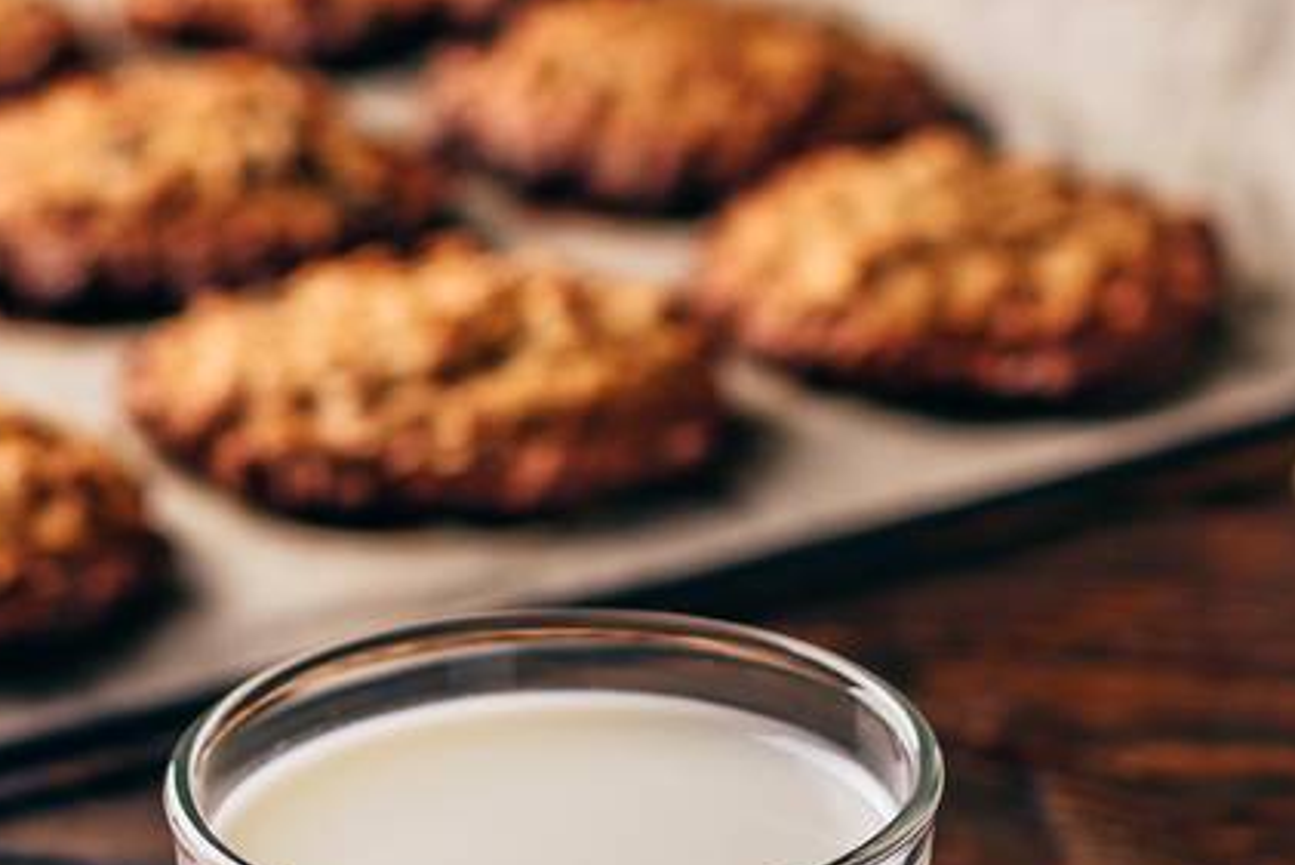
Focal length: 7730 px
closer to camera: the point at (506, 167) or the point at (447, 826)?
point at (447, 826)
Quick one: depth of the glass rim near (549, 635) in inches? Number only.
33.6
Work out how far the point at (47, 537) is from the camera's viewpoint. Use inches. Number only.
39.4
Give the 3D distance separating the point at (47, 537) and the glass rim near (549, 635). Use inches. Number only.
6.5
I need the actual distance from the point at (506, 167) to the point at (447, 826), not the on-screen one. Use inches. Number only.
14.0
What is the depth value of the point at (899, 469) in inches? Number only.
41.9
